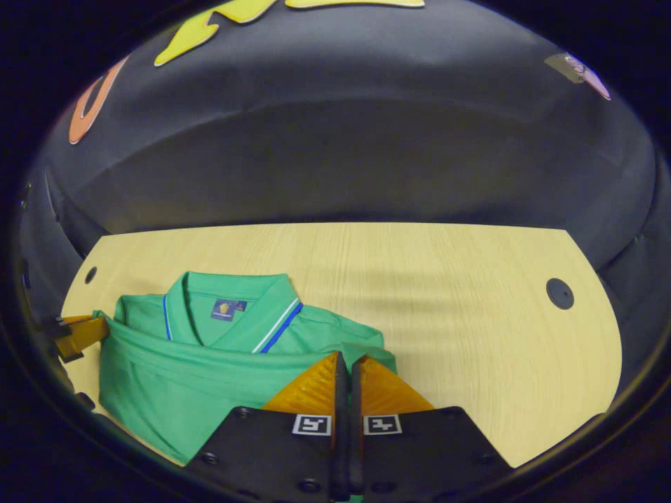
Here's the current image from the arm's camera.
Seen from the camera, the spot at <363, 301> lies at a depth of 0.218 m.
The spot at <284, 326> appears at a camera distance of 0.199 m.
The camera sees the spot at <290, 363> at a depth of 0.167 m.
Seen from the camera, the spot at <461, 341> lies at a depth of 0.170 m.
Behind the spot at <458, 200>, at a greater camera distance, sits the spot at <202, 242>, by 0.041 m.
